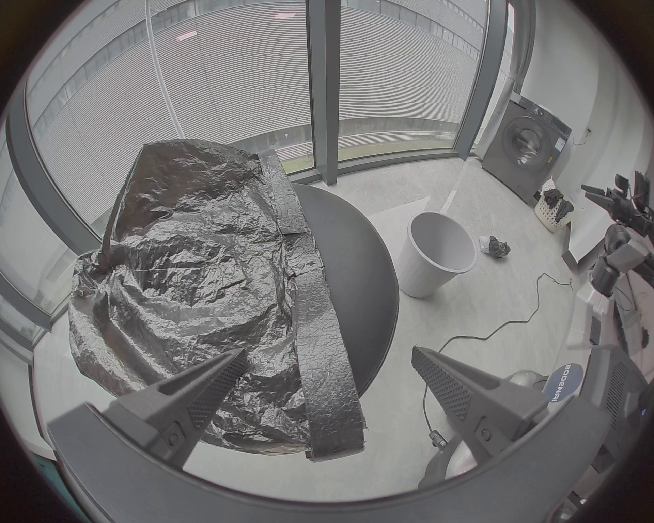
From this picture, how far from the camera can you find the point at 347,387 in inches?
3.21

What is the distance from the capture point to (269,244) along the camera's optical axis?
0.496ft

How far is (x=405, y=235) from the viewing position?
0.780 metres

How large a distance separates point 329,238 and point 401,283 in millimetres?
525

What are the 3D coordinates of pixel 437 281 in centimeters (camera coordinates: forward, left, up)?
(47.0, -32.6, -5.7)

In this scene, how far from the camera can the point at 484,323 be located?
0.537 meters

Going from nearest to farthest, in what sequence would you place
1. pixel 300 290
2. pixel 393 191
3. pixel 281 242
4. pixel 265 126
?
pixel 300 290
pixel 281 242
pixel 265 126
pixel 393 191

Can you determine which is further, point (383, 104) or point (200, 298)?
point (383, 104)

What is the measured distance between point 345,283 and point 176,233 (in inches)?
5.99

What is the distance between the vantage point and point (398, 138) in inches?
41.04

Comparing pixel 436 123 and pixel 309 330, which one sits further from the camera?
pixel 436 123

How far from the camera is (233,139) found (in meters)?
0.659

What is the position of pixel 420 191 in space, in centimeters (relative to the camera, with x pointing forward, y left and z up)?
(97.5, -57.9, 44.0)

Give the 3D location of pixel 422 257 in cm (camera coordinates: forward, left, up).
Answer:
(42.9, -24.9, 1.1)

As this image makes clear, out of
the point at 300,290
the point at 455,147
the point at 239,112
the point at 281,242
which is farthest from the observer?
the point at 455,147

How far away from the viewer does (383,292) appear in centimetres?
15.5

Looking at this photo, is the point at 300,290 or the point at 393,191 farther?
the point at 393,191

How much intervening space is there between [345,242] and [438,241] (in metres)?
0.560

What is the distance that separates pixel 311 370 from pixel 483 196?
157.0 cm

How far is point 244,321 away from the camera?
10.8cm

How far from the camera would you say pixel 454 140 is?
1.278 m

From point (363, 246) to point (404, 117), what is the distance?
1299 mm

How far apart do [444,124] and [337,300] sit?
1811 millimetres
